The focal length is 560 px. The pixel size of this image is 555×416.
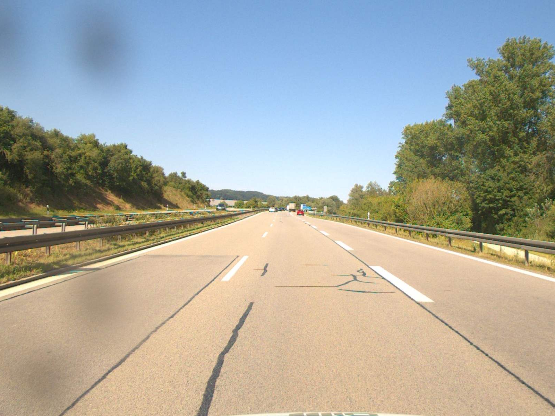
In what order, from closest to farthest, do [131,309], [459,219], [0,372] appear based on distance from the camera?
[0,372], [131,309], [459,219]

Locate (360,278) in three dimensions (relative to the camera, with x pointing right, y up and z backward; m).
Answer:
(1.85, -1.50, -12.40)

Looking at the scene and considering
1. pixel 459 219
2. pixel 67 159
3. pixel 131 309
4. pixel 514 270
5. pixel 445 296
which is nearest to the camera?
pixel 131 309

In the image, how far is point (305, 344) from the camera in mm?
6339

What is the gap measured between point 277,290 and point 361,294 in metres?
1.55

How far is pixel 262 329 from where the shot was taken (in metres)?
7.16

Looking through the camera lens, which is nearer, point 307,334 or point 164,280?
point 307,334

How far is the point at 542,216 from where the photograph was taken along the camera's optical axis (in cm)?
7725

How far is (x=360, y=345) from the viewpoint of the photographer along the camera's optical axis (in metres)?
6.39

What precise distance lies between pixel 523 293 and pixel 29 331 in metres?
8.32

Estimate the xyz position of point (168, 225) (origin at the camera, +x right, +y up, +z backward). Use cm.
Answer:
(-513, -79, -2673)

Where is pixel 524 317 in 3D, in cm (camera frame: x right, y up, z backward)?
(357, -151, -796)

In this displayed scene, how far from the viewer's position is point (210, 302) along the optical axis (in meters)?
9.12

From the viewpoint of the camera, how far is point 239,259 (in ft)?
54.9

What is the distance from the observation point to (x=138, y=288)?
10.7 m

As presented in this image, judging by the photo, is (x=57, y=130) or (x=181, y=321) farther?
(x=57, y=130)

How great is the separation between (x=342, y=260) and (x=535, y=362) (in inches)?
435

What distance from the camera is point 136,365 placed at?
5502 mm

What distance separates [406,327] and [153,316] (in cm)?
351

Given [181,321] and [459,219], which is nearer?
[181,321]

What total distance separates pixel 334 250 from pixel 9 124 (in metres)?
47.4

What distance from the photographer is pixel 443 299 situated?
9.54m

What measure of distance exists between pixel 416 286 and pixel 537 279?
3.34 meters
